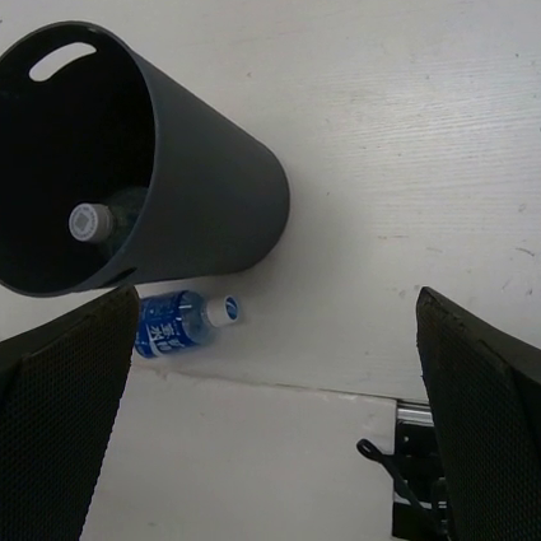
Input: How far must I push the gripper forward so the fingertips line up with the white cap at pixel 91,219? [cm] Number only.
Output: 17.1
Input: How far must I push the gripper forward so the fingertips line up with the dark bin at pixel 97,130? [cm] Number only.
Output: 28.7
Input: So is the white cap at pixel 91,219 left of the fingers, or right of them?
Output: left
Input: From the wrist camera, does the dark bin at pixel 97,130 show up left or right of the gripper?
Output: left
